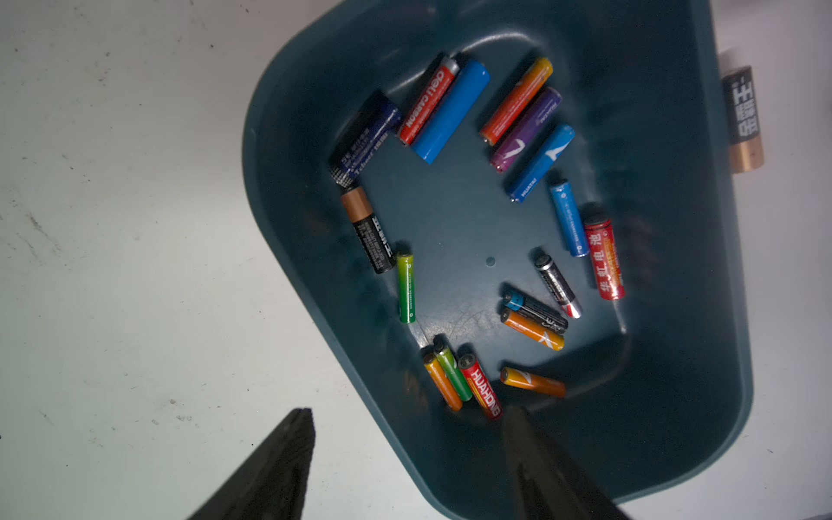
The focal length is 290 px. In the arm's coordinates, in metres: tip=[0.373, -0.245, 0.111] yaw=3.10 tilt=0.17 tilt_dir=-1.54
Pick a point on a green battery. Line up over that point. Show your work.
Green battery: pixel (403, 258)
Going straight down, the gripper lands at: (414, 297)
Offset right in the image ~ -0.006 m
Offset up in the image ~ 0.024 m
Image right, in the arm's axes = (cos(yaw), sin(yaw)) = (cos(3.10), sin(3.10)) = (-0.999, 0.042)
Image up, in the arm's axes = (-sin(yaw), cos(yaw)) = (-0.042, -0.999)
Move = offset right * image right + offset up * image up = -0.006 * (-0.999, 0.042) + 0.024 * (-0.042, -0.999) = (0.005, -0.024) m
New position = tip + move = (0.373, -0.245) + (0.005, -0.024) = (0.378, -0.269) m
Length of the move = sqrt(0.005**2 + (-0.024)**2) = 0.025 m
Already lined up (within 0.02 m)? 0.025 >= 0.02, so no
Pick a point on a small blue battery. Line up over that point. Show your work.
Small blue battery: pixel (472, 80)
Going straight down, the gripper lands at: (414, 297)
Offset right in the image ~ 0.028 m
Offset up in the image ~ 0.110 m
Image right, in the arm's axes = (cos(yaw), sin(yaw)) = (cos(3.10), sin(3.10)) = (-0.999, 0.042)
Image up, in the arm's axes = (-sin(yaw), cos(yaw)) = (-0.042, -0.999)
Move = offset right * image right + offset up * image up = 0.028 * (-0.999, 0.042) + 0.110 * (-0.042, -0.999) = (-0.033, -0.109) m
New position = tip + move = (0.373, -0.245) + (-0.033, -0.109) = (0.340, -0.354) m
Length of the move = sqrt((-0.033)**2 + (-0.109)**2) = 0.114 m
Already lined up (within 0.02 m)? 0.114 >= 0.02, so no
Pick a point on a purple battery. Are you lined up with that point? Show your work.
Purple battery: pixel (533, 121)
Going straight down, the gripper lands at: (414, 297)
Offset right in the image ~ 0.061 m
Offset up in the image ~ 0.094 m
Image right, in the arm's axes = (cos(yaw), sin(yaw)) = (cos(3.10), sin(3.10)) = (-0.999, 0.042)
Image up, in the arm's axes = (-sin(yaw), cos(yaw)) = (-0.042, -0.999)
Move = offset right * image right + offset up * image up = 0.061 * (-0.999, 0.042) + 0.094 * (-0.042, -0.999) = (-0.065, -0.091) m
New position = tip + move = (0.373, -0.245) + (-0.065, -0.091) = (0.308, -0.336) m
Length of the move = sqrt((-0.065)**2 + (-0.091)**2) = 0.112 m
Lined up (within 0.02 m)? 0.112 >= 0.02, so no
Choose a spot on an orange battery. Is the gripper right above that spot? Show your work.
Orange battery: pixel (538, 73)
Going straight down, the gripper lands at: (414, 297)
Offset right in the image ~ 0.061 m
Offset up in the image ~ 0.114 m
Image right, in the arm's axes = (cos(yaw), sin(yaw)) = (cos(3.10), sin(3.10)) = (-0.999, 0.042)
Image up, in the arm's axes = (-sin(yaw), cos(yaw)) = (-0.042, -0.999)
Move = offset right * image right + offset up * image up = 0.061 * (-0.999, 0.042) + 0.114 * (-0.042, -0.999) = (-0.066, -0.111) m
New position = tip + move = (0.373, -0.245) + (-0.066, -0.111) = (0.307, -0.356) m
Length of the move = sqrt((-0.066)**2 + (-0.111)**2) = 0.129 m
Lined up (within 0.02 m)? 0.129 >= 0.02, so no
